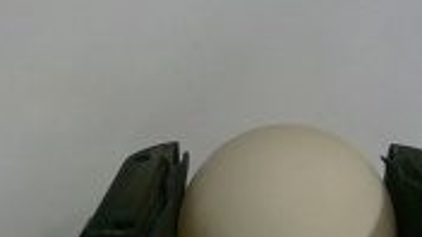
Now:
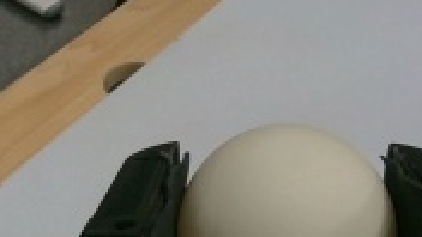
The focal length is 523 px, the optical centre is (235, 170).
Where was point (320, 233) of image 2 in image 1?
moved
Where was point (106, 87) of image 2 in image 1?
out of view
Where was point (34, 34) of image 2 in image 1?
out of view
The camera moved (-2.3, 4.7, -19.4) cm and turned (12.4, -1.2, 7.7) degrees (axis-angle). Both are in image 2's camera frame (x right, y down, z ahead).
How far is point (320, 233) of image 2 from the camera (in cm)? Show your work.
In image 1: it moved, so can't triangulate
Depth ≈ 8.7 cm
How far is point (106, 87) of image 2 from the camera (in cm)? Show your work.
In image 1: out of view, so can't triangulate
Depth ≈ 45.8 cm
